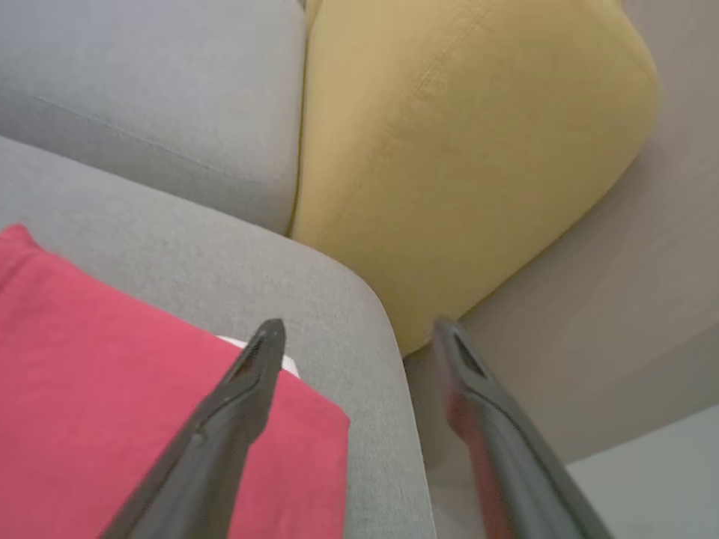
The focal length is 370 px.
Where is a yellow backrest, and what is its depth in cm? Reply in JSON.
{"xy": [456, 150], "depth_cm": 37.2}
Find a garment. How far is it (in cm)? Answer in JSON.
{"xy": [58, 396], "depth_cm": 13.2}
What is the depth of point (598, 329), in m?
0.434
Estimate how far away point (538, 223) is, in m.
0.446
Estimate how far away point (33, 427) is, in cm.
12.4
